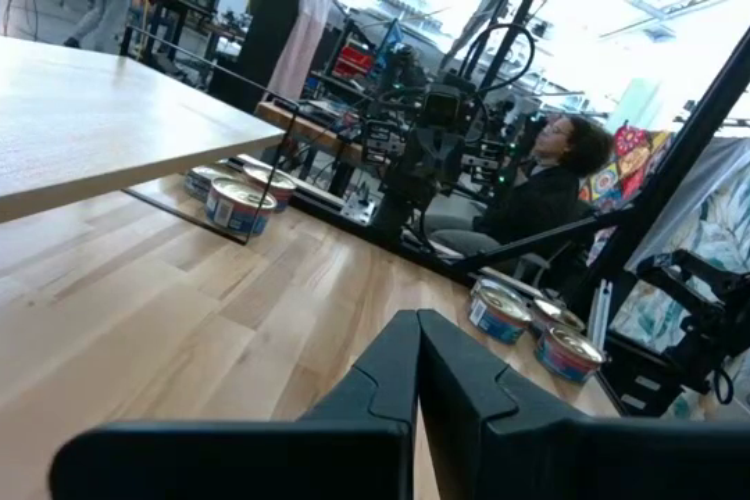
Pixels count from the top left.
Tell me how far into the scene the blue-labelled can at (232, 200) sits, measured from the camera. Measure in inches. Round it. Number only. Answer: 22
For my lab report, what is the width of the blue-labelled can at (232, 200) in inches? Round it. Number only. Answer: 3
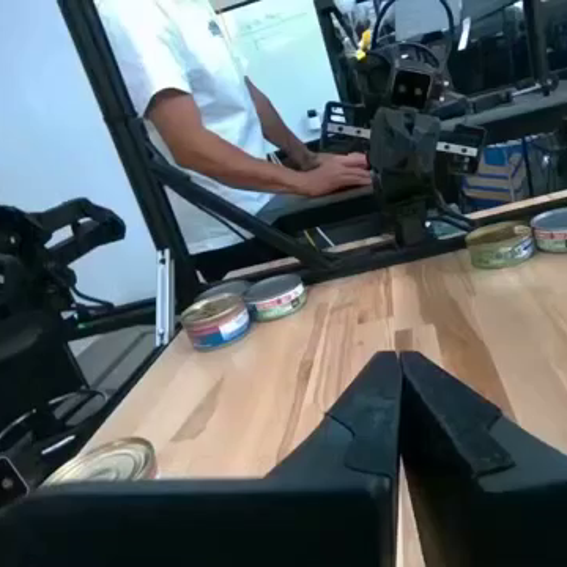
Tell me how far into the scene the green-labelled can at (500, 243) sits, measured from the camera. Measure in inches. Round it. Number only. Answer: 25
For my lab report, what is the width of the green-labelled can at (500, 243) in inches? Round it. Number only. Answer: 3
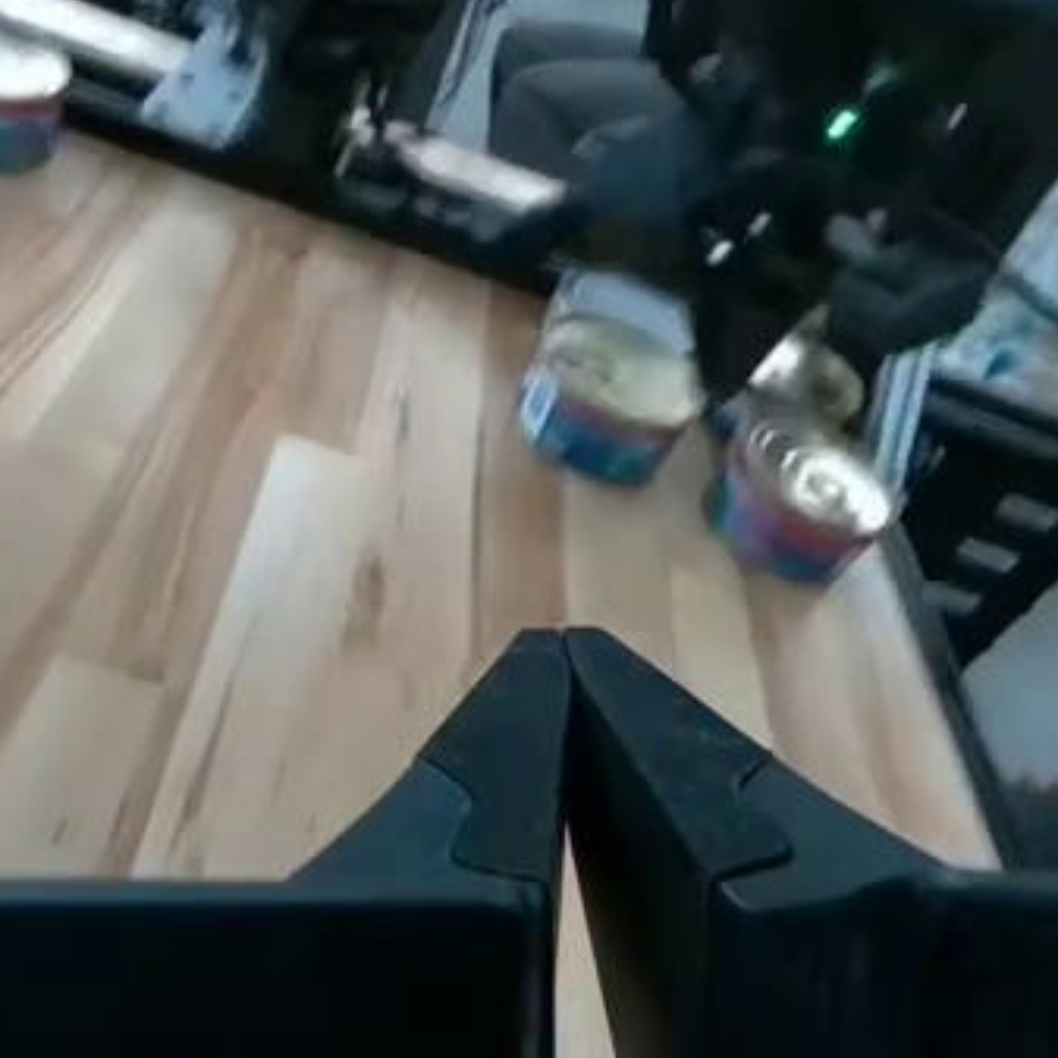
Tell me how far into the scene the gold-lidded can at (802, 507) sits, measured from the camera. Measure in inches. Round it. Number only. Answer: 18
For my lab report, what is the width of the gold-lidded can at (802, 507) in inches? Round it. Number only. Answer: 3
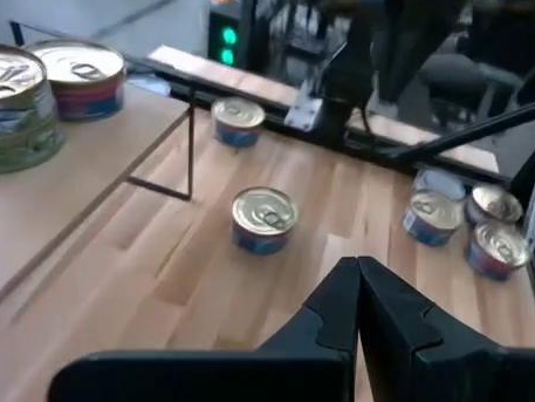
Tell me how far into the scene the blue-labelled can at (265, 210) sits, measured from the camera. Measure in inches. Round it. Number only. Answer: 19
